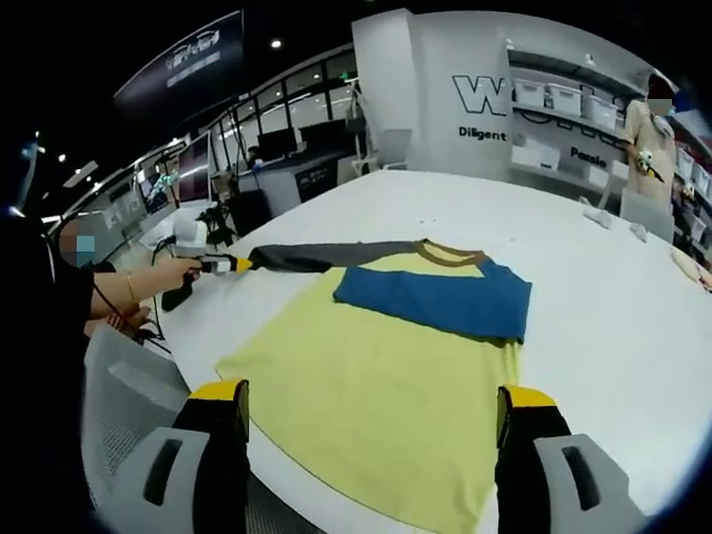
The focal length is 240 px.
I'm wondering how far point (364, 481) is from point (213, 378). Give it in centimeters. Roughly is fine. Estimated: 25cm.
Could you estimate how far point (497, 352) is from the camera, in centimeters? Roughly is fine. Roughly 25cm.
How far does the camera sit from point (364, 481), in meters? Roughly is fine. Approximately 0.16m.
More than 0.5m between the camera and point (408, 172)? Yes
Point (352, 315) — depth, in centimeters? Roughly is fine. Its depth is about 34cm.
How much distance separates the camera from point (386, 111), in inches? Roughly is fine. Roughly 81in.
